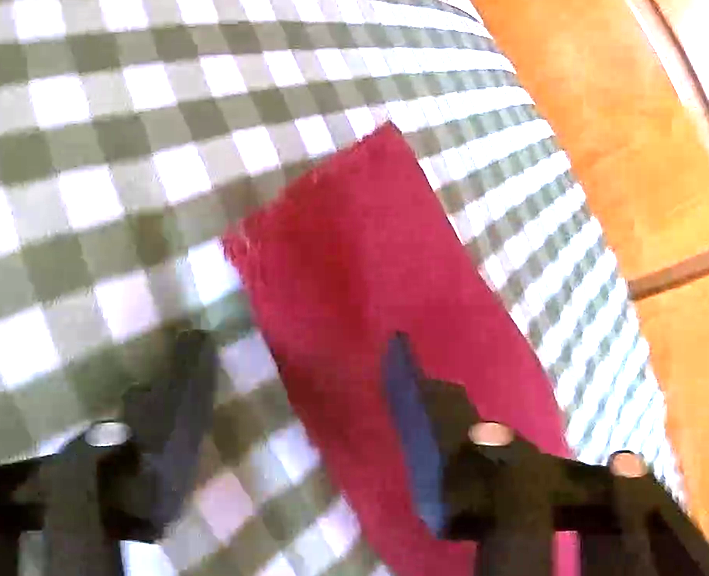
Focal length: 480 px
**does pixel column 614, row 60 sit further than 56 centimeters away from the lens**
no

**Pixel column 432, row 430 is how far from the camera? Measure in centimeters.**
8.3 centimeters

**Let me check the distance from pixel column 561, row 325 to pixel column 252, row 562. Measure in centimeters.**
22.6 centimeters

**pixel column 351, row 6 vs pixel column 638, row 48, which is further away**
pixel column 638, row 48

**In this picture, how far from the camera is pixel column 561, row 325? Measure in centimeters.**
27.2 centimeters

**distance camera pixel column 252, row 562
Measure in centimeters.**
11.1 centimeters

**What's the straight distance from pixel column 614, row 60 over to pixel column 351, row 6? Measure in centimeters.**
27.5 centimeters

